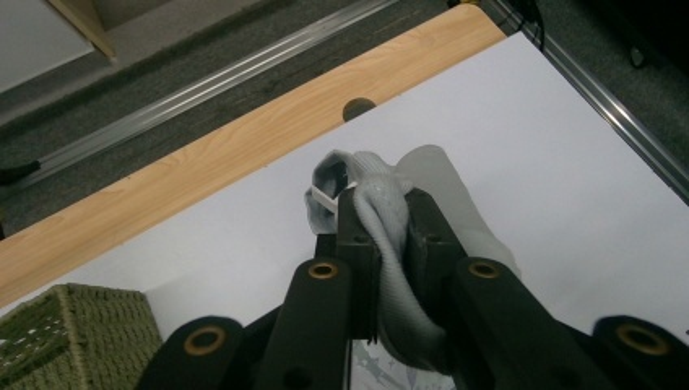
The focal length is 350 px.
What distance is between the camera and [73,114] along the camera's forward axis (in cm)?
122.4

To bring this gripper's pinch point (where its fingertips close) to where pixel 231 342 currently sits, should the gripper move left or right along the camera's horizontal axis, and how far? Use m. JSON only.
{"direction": "left", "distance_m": 0.028}

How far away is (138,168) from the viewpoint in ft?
3.755

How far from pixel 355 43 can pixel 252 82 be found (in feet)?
1.244

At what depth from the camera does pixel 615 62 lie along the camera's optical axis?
3.589 ft

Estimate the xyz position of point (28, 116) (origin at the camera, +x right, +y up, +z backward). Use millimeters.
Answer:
(-1116, 279, -1235)

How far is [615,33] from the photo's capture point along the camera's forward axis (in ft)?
3.669

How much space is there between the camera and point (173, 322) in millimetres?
396

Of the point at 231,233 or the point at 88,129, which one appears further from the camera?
the point at 88,129

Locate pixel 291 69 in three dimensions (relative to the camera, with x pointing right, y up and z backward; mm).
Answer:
(-183, 435, -1212)

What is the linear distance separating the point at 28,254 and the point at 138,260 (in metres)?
0.169

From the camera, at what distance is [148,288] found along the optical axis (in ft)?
1.347

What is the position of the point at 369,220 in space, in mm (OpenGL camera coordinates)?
(6, -6, -88)

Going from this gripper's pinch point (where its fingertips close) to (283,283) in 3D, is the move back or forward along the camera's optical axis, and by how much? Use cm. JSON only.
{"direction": "forward", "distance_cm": 28.6}

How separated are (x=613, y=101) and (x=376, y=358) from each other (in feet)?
3.758

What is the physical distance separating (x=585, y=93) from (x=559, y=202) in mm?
940

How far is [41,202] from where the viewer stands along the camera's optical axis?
3.717ft

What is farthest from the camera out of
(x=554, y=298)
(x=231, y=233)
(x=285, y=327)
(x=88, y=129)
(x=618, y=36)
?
(x=88, y=129)

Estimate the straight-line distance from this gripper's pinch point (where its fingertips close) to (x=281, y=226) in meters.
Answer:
0.319

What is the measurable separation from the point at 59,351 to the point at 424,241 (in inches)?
18.80

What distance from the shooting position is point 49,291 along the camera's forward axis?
29.5 cm

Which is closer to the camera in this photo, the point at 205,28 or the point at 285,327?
the point at 285,327

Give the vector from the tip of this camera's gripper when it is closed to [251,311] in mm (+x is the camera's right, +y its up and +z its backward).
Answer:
(-114, -122, -280)

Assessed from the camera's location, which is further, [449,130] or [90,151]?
[90,151]

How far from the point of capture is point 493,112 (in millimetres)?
442

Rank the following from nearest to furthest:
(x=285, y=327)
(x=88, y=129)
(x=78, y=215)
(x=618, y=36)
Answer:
(x=285, y=327), (x=78, y=215), (x=618, y=36), (x=88, y=129)

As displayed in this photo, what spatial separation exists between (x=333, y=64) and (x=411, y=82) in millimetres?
783
